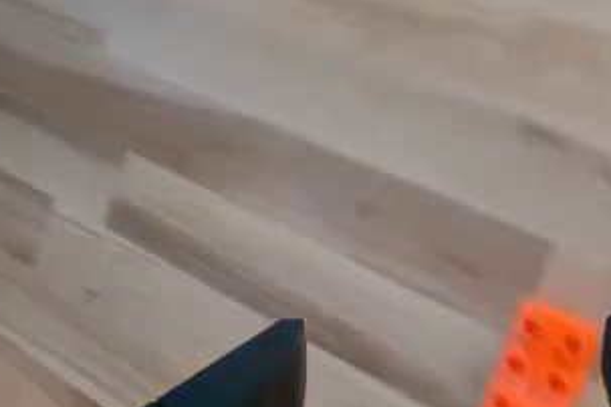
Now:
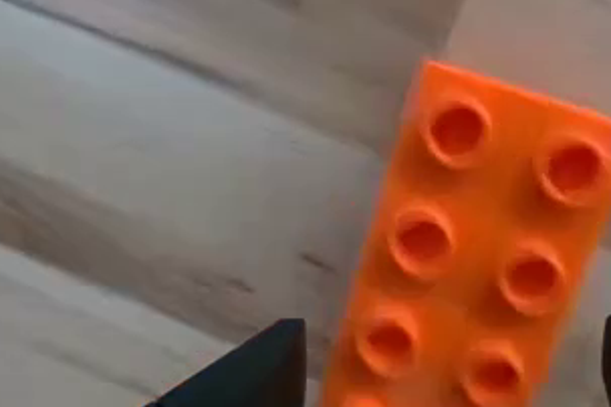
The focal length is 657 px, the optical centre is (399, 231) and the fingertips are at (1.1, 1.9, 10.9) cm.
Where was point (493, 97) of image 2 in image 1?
[545, 316]
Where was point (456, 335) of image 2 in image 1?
[527, 403]
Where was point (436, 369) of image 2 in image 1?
out of view
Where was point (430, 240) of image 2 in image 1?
[519, 366]
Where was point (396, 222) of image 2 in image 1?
[506, 357]
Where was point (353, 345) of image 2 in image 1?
[488, 403]
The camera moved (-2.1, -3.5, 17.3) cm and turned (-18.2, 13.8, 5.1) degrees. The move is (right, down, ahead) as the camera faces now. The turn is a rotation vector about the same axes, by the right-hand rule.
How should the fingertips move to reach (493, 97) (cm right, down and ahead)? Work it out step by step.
Match in image 1: (545, 316)
Lens distortion: small
Corrected for the turn = (545, 316) rotated by (18.2, -13.8, -5.1) degrees = (382, 99)
Disparity in x = 382 - 493 = -111 px
Pixels from centre = 382 - 399 = -17 px
Depth = (focal length * move right - pixels from centre * move ahead) / disparity = (657 * (-2.1) - (-17) * 17.3) / (-111) = (-1379.7 - (-294.1)) / (-111) = -1085.6 / (-111) = 9.8 cm
Right of the camera = (x - centre x) * depth / focal length = (493 - 399) * 9.8 / 657 = 1.4 cm
Down from the camera = (y - centre y) * depth / focal length = (97 - 231) * 9.8 / 657 = -2.0 cm
Offset = (right, down, depth) - fingertips = (1.4, -2.0, 9.8) - (1.1, 1.9, 10.9) = (0.3, -3.9, -1.1) cm
Between the fingers? no
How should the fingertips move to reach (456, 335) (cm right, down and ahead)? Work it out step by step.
Match in image 1: (527, 403)
Lens distortion: small
Corrected for the turn = (527, 403) rotated by (18.2, -13.8, -5.1) degrees = (370, 184)
Disparity in y = 184 - 335 = -151 px
Pixels from centre = 184 - 231 = -47 px
Depth = (focal length * move down - pixels from centre * move ahead) / disparity = (657 * (-3.5) - (-47) * 17.3) / (-151) = (-2299.5 - (-813.1)) / (-151) = -1486.4 / (-151) = 9.8 cm
Right of the camera = (x - centre x) * depth / focal length = (456 - 399) * 9.8 / 657 = 0.9 cm
Down from the camera = (y - centre y) * depth / focal length = (335 - 231) * 9.8 / 657 = 1.6 cm
Offset = (right, down, depth) - fingertips = (0.9, 1.6, 9.8) - (1.1, 1.9, 10.9) = (-0.2, -0.3, -1.1) cm
Between the fingers? yes
